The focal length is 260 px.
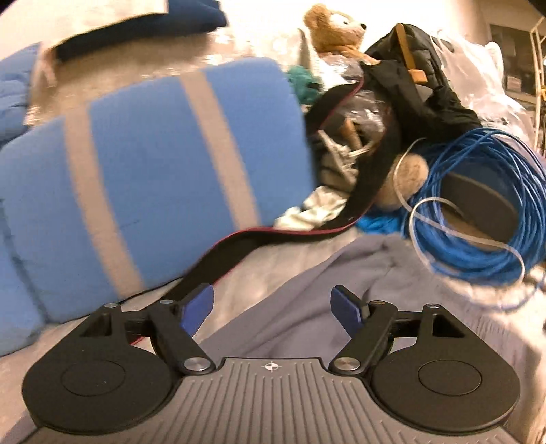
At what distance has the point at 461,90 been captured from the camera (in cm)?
54.7

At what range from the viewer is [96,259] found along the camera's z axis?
0.311 meters

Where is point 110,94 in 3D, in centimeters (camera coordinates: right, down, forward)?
(-26.7, -22.6, 31.6)

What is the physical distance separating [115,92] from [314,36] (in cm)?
63.7

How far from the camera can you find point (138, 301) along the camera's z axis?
355 mm

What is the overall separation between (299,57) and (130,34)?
0.418 metres

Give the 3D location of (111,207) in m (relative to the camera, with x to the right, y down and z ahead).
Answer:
(-0.229, -0.033, 0.314)

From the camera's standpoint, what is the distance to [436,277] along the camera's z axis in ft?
0.979

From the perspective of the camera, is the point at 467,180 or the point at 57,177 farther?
the point at 467,180

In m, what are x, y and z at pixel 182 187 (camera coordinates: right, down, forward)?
(-0.131, -0.065, 0.360)

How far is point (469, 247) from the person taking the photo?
0.332m

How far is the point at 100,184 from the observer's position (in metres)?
0.303

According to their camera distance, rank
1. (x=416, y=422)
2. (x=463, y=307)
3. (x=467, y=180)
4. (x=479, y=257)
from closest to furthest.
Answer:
(x=416, y=422) → (x=463, y=307) → (x=479, y=257) → (x=467, y=180)

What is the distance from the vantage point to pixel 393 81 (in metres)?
0.411

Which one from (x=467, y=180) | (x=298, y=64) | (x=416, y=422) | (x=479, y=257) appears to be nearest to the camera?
(x=416, y=422)

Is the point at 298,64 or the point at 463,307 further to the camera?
the point at 298,64

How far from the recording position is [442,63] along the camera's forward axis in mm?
575

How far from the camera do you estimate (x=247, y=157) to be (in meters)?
0.403

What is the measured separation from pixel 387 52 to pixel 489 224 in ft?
2.554

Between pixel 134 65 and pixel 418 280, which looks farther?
pixel 134 65

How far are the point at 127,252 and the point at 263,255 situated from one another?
0.207 meters

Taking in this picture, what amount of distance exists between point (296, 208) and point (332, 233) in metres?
0.078

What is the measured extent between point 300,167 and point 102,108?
0.360 meters
